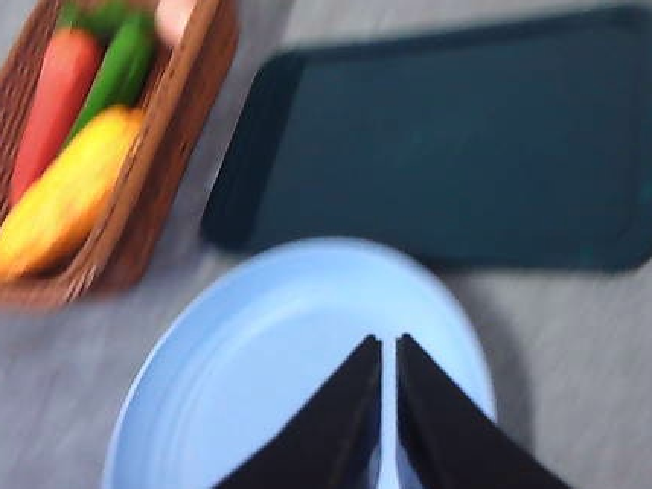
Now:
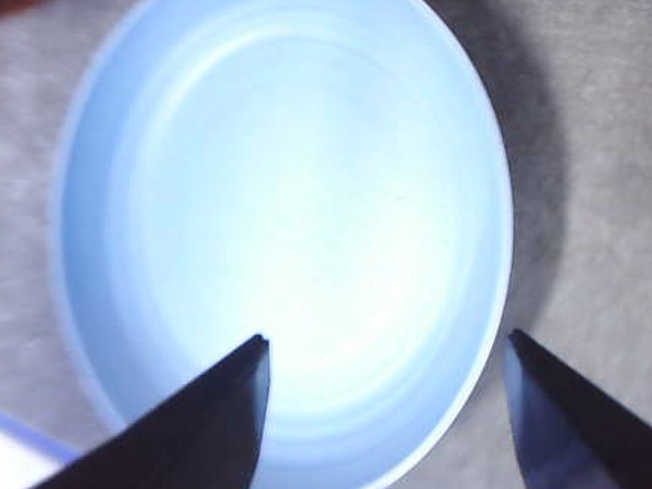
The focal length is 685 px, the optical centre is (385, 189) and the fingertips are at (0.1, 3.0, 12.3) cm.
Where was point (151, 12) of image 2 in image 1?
[225, 288]
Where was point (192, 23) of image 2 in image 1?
[251, 296]
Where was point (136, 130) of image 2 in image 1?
[188, 382]
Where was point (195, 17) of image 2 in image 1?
[254, 291]
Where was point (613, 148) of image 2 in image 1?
[561, 379]
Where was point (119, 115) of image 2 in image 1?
[181, 366]
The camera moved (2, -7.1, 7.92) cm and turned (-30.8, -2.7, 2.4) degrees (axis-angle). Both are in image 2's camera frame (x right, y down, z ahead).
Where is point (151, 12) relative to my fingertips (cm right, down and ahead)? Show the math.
In image 1: (225, 288)
Lens distortion: small
With the camera's turn undone = (225, 288) rotated by (30.8, 2.7, -2.4) degrees = (246, -88)
Shift in y = -88 - 12 = -100 px
Pixels from centre = -88 - 189 = -277 px
Depth = (focal length * move down - pixels from centre * move ahead) / shift = (685 * (-7.1) - (-277) * 7.92) / (-100) = (-4863.5 - (-2193.84)) / (-100) = -2669.66 / (-100) = 26.7 cm
Right of the camera = (x - centre x) * depth / focal length = (151 - 385) * 26.7 / 685 = -9.1 cm
Down from the camera = (y - centre y) * depth / focal length = (12 - 189) * 26.7 / 685 = -6.9 cm
Offset = (right, down, depth) - fingertips = (-9.1, -6.9, 26.7) - (0.1, 3.0, 12.3) = (-9.2, -9.9, 14.4) cm
Between the fingers? no
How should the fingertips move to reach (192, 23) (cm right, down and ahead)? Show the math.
In image 1: (251, 296)
Lens distortion: small
With the camera's turn undone = (251, 296) rotated by (30.8, 2.7, -2.4) degrees = (274, -81)
Shift in y = -81 - 23 = -104 px
Pixels from centre = -81 - 189 = -270 px
Depth = (focal length * move down - pixels from centre * move ahead) / shift = (685 * (-7.1) - (-270) * 7.92) / (-104) = (-4863.5 - (-2138.4)) / (-104) = -2725.1 / (-104) = 26.2 cm
Right of the camera = (x - centre x) * depth / focal length = (192 - 385) * 26.2 / 685 = -7.4 cm
Down from the camera = (y - centre y) * depth / focal length = (23 - 189) * 26.2 / 685 = -6.3 cm
Offset = (right, down, depth) - fingertips = (-7.4, -6.3, 26.2) - (0.1, 3.0, 12.3) = (-7.5, -9.3, 13.9) cm
Between the fingers? no
